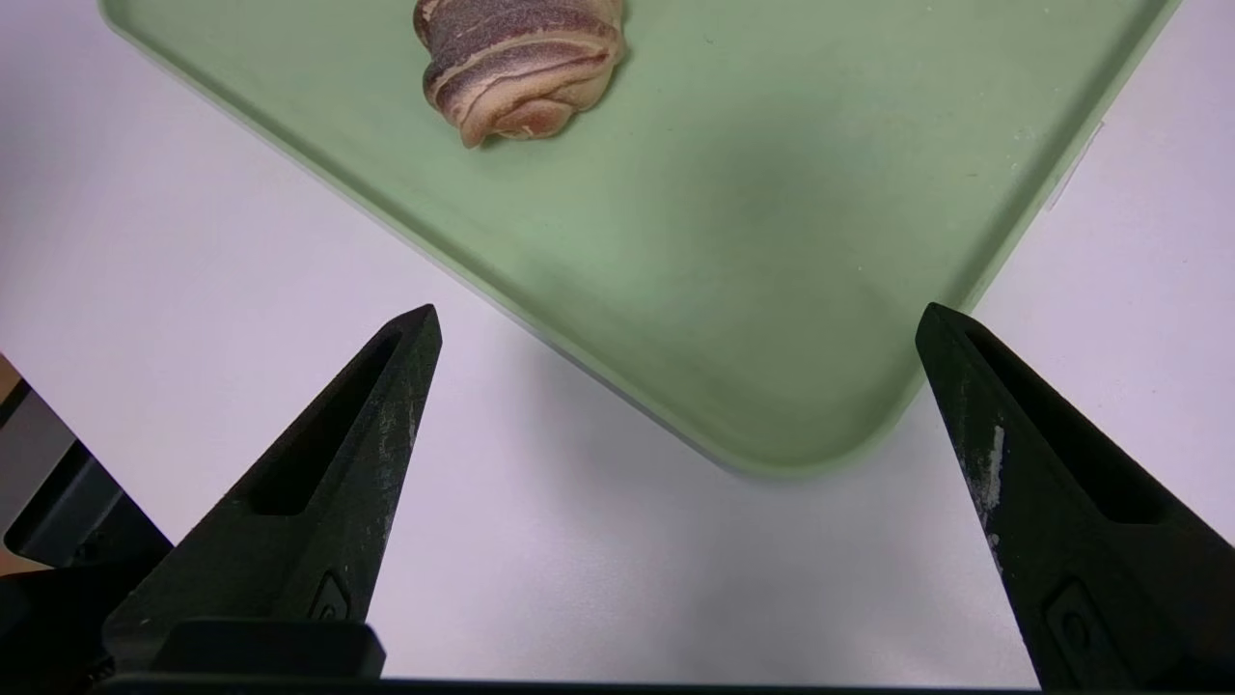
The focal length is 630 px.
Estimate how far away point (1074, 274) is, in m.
0.173
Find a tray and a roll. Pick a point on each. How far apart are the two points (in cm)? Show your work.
Tray: at (772, 192), depth ≈ 19.6 cm
Roll: at (521, 57), depth ≈ 18.4 cm
Difference in the image plane ≈ 8.5 cm
Depth difference = 19.6 - 18.4 = 1.2 cm
Distance = √(difference in the image plane² + depth difference²) = √(8.5² + 1.2²) = 8.6 cm
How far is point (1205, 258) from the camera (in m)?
0.166
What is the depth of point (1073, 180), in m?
0.178
